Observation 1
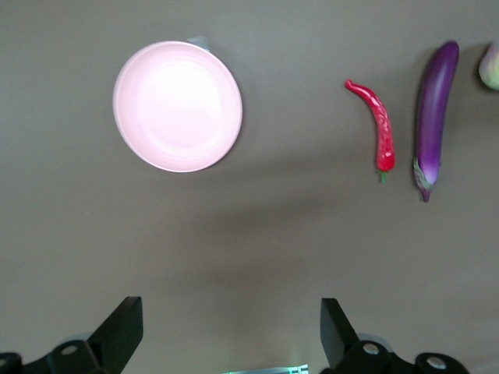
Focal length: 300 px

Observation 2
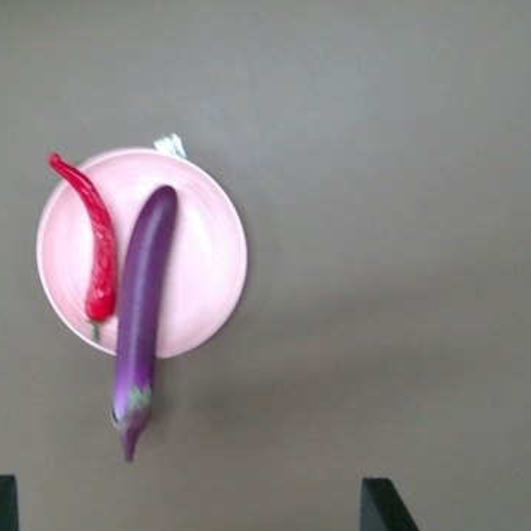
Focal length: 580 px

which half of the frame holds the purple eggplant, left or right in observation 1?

right

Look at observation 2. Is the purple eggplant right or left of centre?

left

